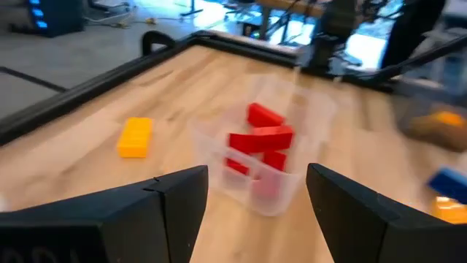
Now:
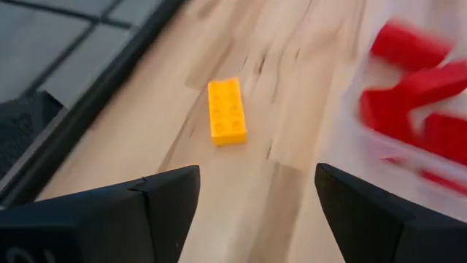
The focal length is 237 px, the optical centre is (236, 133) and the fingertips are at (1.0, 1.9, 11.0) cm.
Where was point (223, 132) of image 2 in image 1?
[126, 145]
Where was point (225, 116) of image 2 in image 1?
[132, 136]
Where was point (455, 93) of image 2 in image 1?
[286, 147]
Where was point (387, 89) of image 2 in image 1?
[243, 134]
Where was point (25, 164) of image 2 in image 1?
out of view
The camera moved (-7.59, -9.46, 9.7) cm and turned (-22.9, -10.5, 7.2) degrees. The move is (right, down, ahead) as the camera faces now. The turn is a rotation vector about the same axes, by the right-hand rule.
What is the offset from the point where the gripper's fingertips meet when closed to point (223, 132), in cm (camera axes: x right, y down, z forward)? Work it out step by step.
Match in image 1: (126, 145)
Lens distortion: small
With the camera's turn undone = (126, 145) rotated by (22.9, 10.5, -7.2) degrees = (168, 60)
Disparity in y = 60 - 132 = -72 px
Pixels from centre = 60 - 133 = -73 px
Depth = (focal length * move down - pixels from centre * move ahead) / disparity = (237 * (-9.46) - (-73) * 9.7) / (-72) = (-2242.02 - (-708.1)) / (-72) = -1533.92 / (-72) = 21.3 cm
Right of the camera = (x - centre x) * depth / focal length = (223 - 236) * 21.3 / 237 = -1.2 cm
Down from the camera = (y - centre y) * depth / focal length = (132 - 133) * 21.3 / 237 = -0.1 cm
From the fingertips = (right, down, depth) - fingertips = (-1.2, -0.1, 21.3) - (1.0, 1.9, 11.0) = (-2.2, -2.0, 10.3) cm
Between the fingers? no
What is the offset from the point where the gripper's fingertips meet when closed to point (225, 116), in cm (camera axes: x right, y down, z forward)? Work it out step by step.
Match in image 1: (132, 136)
Lens distortion: small
With the camera's turn undone = (132, 136) rotated by (22.9, 10.5, -7.2) degrees = (171, 50)
Disparity in y = 50 - 116 = -66 px
Pixels from centre = 50 - 133 = -83 px
Depth = (focal length * move down - pixels from centre * move ahead) / disparity = (237 * (-9.46) - (-83) * 9.7) / (-66) = (-2242.02 - (-805.1)) / (-66) = -1436.92 / (-66) = 21.8 cm
Right of the camera = (x - centre x) * depth / focal length = (225 - 236) * 21.8 / 237 = -1.0 cm
Down from the camera = (y - centre y) * depth / focal length = (116 - 133) * 21.8 / 237 = -1.6 cm
From the fingertips = (right, down, depth) - fingertips = (-1.0, -1.6, 21.8) - (1.0, 1.9, 11.0) = (-2.0, -3.5, 10.8) cm
Between the fingers? no
